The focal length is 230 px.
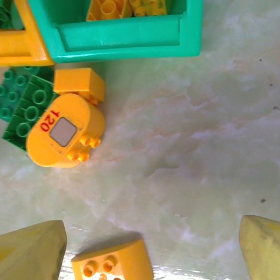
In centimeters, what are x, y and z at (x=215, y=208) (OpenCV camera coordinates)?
(5.9, 5.3, 17.4)

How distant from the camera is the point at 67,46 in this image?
18.0cm

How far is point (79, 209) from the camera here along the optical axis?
201 mm

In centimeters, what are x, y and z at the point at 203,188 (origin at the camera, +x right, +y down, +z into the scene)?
(5.0, 3.8, 17.8)

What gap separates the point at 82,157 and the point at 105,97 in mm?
59

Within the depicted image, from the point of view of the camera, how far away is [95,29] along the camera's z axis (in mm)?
170

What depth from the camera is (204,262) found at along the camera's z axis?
17.0 centimetres

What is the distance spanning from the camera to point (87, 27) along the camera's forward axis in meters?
0.170

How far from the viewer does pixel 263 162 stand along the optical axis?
0.169 meters

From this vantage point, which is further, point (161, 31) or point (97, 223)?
point (97, 223)

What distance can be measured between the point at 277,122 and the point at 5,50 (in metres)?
0.232

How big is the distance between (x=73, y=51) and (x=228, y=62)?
12.7cm

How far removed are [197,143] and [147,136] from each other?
0.043 meters

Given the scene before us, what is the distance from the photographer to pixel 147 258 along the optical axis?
0.589ft

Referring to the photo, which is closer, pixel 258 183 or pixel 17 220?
pixel 258 183

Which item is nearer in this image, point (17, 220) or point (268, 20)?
point (268, 20)

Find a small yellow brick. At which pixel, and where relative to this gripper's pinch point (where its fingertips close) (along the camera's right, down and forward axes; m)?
[79,82], offset (-0.053, -0.083, 0.090)

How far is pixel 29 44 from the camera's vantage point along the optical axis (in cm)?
18.5
